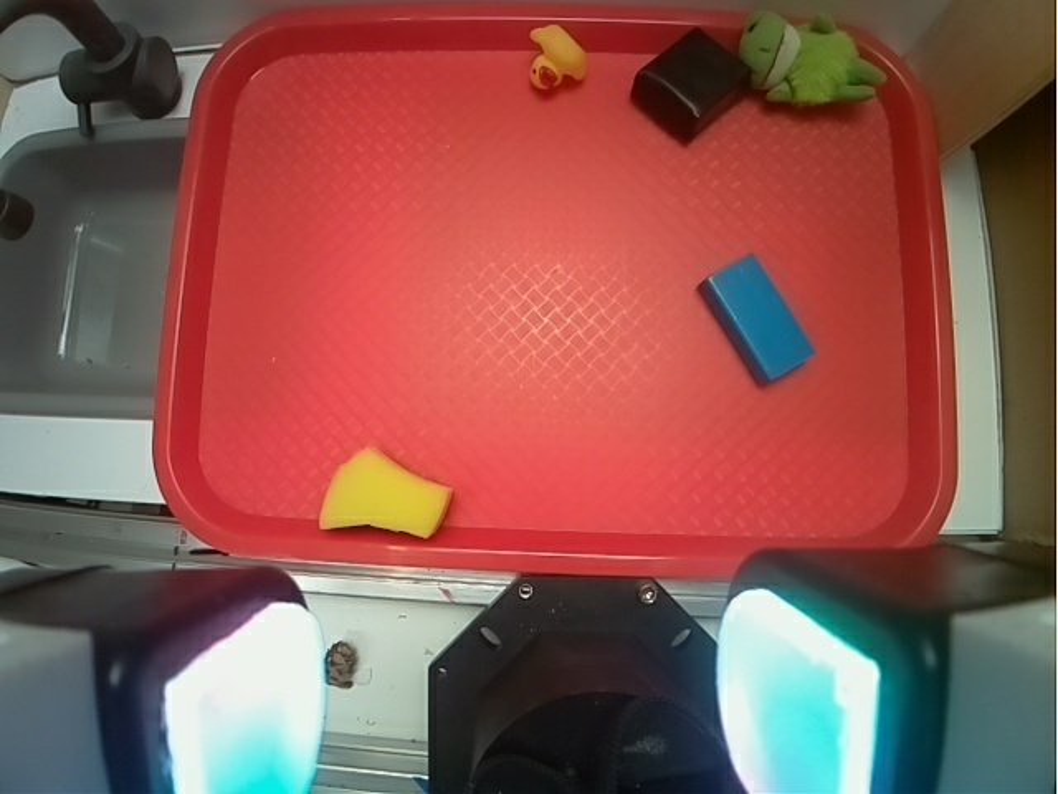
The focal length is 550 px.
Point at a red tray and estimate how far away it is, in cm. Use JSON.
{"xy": [498, 521], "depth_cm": 28.3}
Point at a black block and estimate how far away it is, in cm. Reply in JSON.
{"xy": [690, 85], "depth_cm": 27.6}
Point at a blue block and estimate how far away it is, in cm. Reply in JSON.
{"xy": [759, 320], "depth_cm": 27.3}
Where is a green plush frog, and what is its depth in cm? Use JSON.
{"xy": [805, 62], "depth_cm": 27.0}
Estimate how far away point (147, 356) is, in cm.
30.9
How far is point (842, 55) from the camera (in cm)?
26.4
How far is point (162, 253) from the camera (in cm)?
31.4
